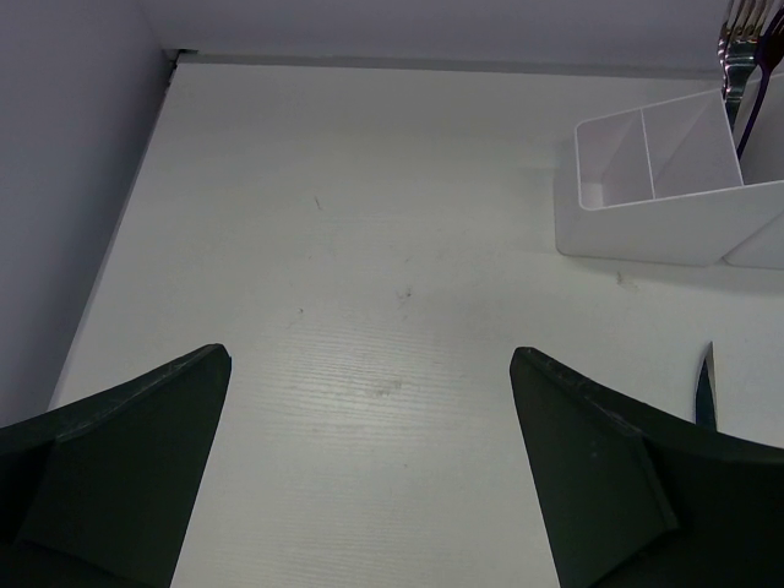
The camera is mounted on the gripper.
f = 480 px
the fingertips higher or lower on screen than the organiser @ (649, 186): Lower.
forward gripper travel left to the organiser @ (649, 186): 8.7 inches.
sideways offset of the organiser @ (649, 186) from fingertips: Right: 8.2 inches.
